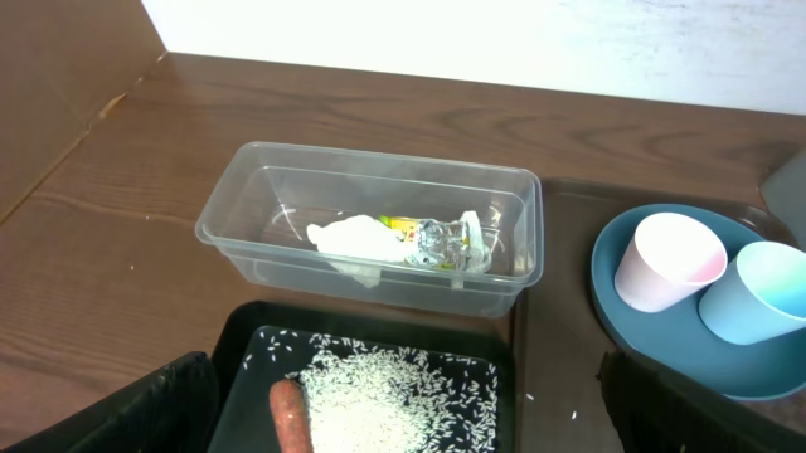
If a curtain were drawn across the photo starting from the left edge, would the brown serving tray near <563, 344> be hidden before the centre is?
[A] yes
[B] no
[B] no
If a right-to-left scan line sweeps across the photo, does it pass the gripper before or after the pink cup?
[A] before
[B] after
[B] after
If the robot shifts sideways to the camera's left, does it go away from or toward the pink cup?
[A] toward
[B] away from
[B] away from
